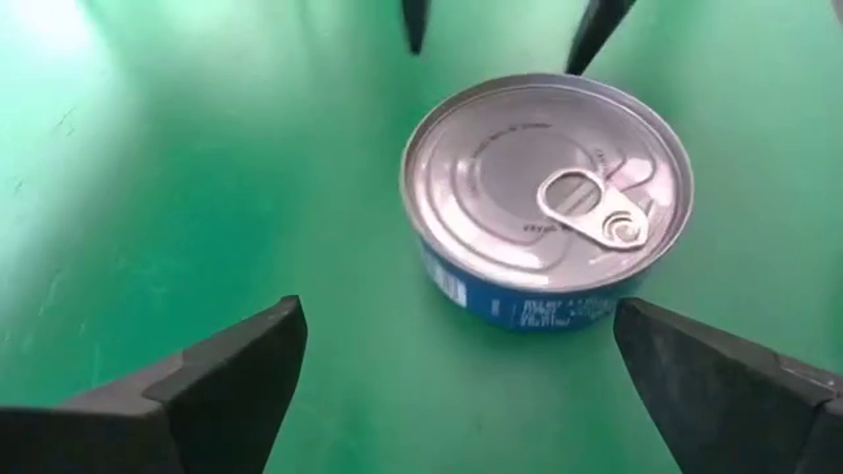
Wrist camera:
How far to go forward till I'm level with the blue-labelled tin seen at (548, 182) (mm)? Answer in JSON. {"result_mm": 26}
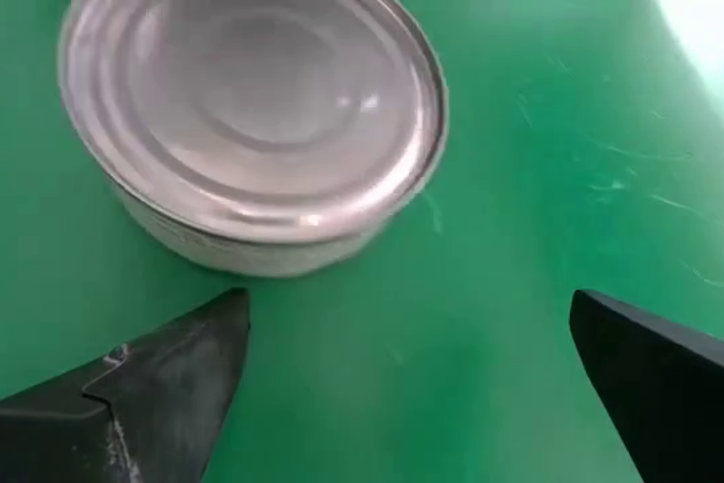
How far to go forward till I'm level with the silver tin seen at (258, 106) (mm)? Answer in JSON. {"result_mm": 5}
